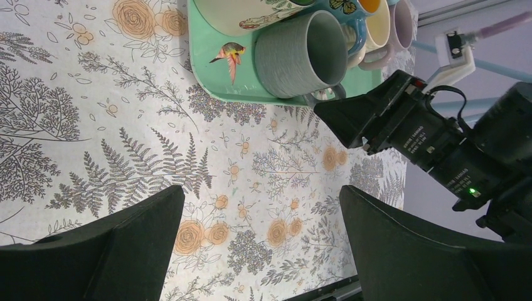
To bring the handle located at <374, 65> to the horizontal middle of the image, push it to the left.
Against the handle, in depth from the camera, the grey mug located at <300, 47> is closer.
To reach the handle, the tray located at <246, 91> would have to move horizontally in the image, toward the right.
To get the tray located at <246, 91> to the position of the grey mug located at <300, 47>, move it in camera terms 2.5 inches to the right, 1.4 inches up and 2.2 inches back.
